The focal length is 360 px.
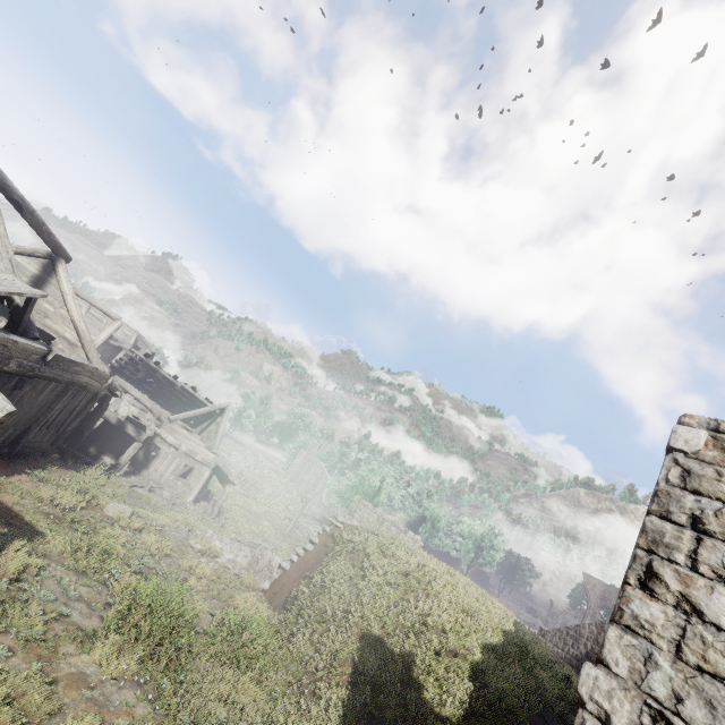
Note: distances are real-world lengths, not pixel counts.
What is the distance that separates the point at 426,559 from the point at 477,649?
11.2 feet

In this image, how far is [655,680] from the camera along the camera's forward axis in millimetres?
2695

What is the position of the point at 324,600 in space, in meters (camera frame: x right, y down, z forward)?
(-0.98, 6.15, 9.34)

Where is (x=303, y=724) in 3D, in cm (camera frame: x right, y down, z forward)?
(-105, 640, 641)

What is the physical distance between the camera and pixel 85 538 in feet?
27.1

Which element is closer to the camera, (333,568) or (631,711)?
(631,711)

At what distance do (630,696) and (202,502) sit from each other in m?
26.7

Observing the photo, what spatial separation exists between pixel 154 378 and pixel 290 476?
1675 inches

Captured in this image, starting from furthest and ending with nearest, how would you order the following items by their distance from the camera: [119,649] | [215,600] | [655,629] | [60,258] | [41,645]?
[60,258] > [215,600] > [119,649] > [41,645] > [655,629]

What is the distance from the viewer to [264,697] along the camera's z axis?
21.6ft

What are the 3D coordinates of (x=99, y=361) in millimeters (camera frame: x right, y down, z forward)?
(-10013, -22, 13781)

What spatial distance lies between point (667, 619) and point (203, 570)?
1082cm

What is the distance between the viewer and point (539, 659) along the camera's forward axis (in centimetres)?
866

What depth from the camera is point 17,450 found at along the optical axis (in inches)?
438

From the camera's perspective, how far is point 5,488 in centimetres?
912

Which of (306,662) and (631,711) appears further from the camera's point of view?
(306,662)

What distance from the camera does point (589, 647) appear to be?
23922 millimetres

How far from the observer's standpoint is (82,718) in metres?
4.61

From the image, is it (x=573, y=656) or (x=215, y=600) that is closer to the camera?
(x=215, y=600)

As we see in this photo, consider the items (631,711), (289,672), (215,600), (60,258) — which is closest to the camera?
(631,711)

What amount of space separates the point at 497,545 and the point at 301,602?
176 feet

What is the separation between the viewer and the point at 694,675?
2611 mm

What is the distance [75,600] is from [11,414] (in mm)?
3842
